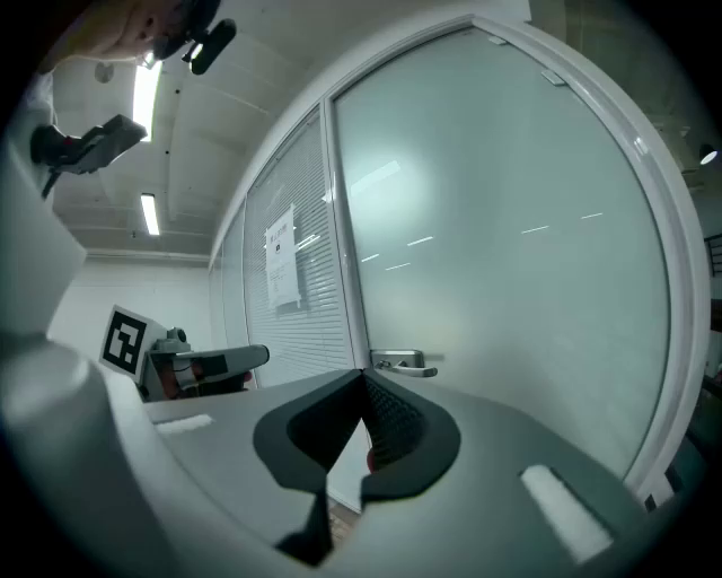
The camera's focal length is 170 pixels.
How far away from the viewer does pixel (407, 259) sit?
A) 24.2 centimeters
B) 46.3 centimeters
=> B
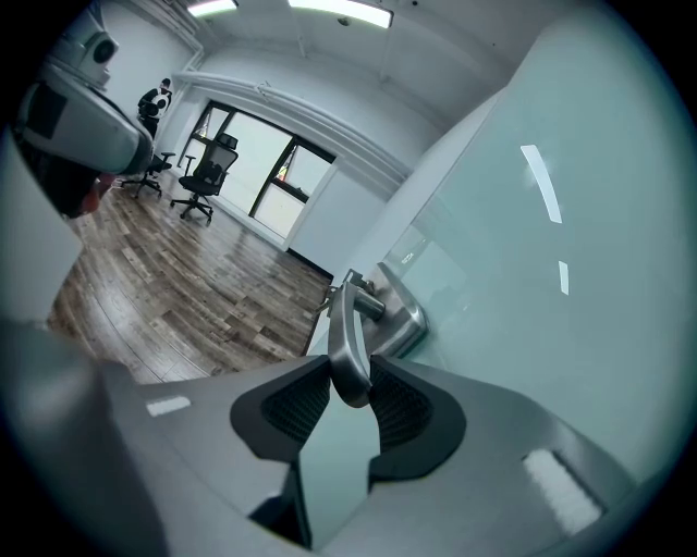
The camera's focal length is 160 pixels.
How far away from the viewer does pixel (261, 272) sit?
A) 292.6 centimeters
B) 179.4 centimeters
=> B
